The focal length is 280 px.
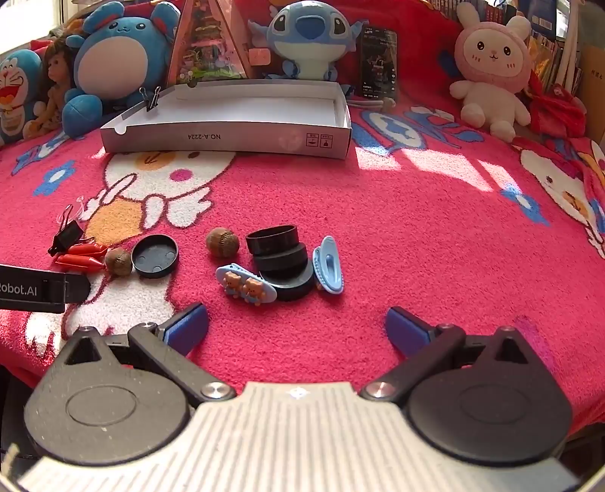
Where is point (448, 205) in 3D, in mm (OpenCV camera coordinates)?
(137, -32, 231)

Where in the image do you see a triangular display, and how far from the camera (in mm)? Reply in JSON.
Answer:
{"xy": [204, 45], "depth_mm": 395}

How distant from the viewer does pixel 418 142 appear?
0.325 m

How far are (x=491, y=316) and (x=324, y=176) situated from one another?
0.603 ft

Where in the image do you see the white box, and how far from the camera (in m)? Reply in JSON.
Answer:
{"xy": [227, 136], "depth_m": 0.267}

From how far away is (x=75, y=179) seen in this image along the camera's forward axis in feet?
0.811

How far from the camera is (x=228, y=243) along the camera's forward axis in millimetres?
176

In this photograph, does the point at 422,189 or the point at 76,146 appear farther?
the point at 76,146

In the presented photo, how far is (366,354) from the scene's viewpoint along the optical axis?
0.439 ft

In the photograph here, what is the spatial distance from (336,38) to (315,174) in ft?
0.980

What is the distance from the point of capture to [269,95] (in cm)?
43.0

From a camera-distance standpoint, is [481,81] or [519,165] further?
[481,81]

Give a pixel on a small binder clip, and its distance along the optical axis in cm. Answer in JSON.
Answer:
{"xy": [153, 101], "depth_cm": 36.1}

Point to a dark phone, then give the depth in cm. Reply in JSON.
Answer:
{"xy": [378, 61], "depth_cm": 45.0}

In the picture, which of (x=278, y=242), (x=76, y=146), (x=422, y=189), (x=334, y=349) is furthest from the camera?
(x=76, y=146)

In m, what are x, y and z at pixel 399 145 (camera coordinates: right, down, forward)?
(0.123, -0.115, 0.315)

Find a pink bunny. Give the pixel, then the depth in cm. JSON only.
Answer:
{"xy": [492, 72], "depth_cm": 36.0}

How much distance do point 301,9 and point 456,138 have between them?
322 mm

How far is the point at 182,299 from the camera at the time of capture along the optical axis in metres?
0.153

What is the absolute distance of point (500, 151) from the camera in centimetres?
34.7

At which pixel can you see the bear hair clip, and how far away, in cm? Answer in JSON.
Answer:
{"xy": [246, 288], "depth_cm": 15.0}

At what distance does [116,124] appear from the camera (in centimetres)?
29.1

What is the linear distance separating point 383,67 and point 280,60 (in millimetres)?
200
